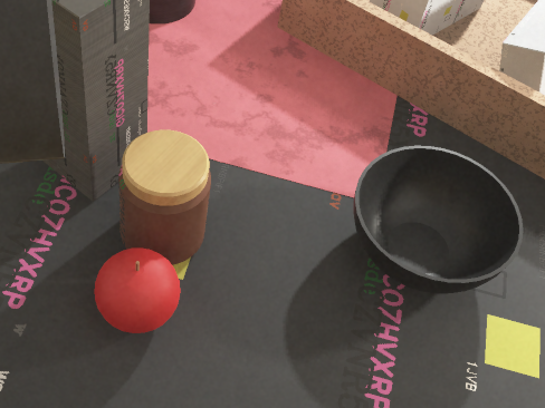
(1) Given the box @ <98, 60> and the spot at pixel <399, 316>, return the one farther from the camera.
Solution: The spot at pixel <399, 316> is further.
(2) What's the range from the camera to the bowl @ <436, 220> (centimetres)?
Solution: Maybe 68.7cm.
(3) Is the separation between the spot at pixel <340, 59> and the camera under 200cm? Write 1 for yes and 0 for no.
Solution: 1
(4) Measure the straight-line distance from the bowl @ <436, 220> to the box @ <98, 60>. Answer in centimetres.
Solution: About 33.0cm.
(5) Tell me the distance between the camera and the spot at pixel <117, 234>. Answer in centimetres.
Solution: The depth is 63.6cm.
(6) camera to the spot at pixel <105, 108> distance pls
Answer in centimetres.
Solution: I'd estimate 57.9cm.
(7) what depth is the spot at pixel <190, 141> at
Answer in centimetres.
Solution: I'd estimate 57.9cm.
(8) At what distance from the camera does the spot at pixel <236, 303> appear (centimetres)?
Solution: 61.3cm, roughly.
